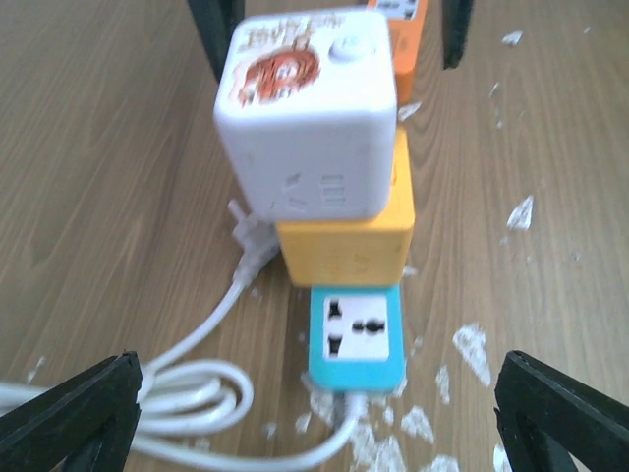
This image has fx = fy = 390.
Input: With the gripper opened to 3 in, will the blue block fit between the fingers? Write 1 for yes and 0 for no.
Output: 1
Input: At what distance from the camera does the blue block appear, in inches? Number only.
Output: 7.8
